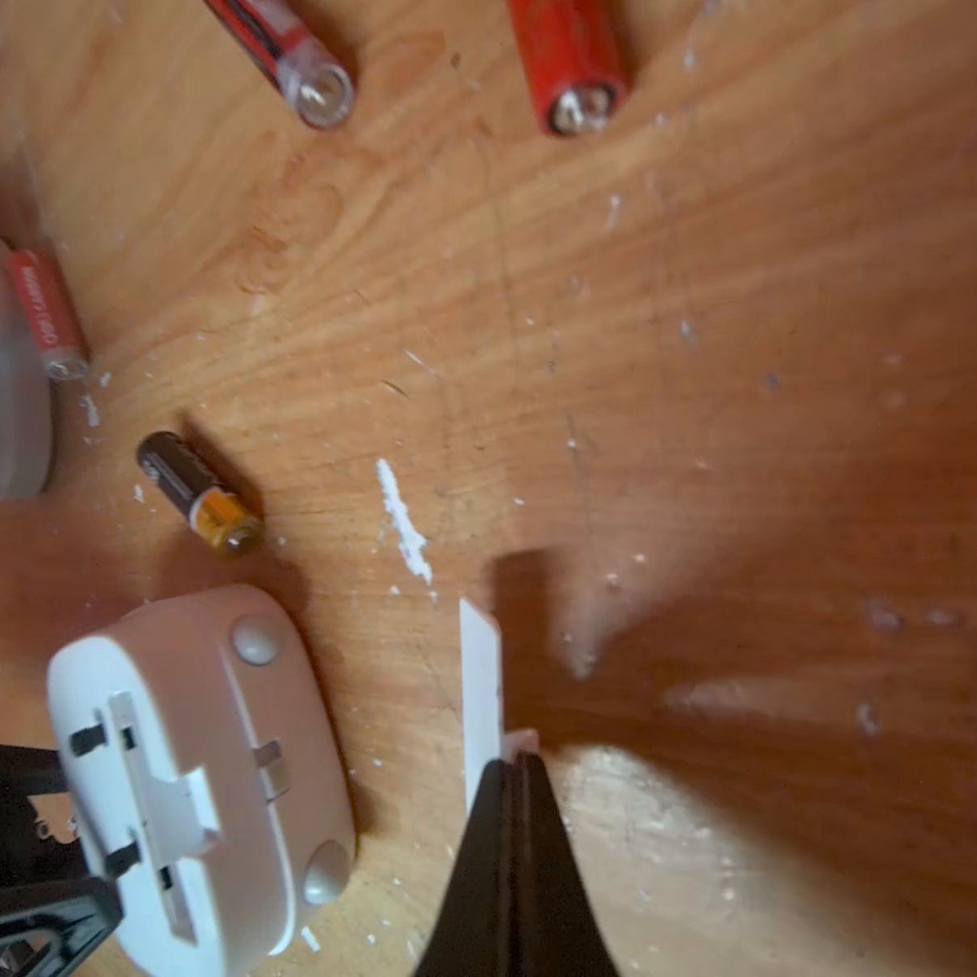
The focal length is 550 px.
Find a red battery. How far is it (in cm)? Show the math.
Pixel: (567, 46)
Opposite edges: (525, 72), (617, 47)
Size in pixels = √((617 - 525)² + (72 - 47)²) = 95 px
True size ≈ 1.3 cm
Depth = focal length · true size / size in pixels = 550 · 1.3 / 95 = 7.5 cm
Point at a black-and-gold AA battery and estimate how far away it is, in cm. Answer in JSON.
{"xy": [225, 523], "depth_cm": 15.0}
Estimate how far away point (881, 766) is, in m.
0.08
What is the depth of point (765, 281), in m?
0.08
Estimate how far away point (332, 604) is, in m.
0.14
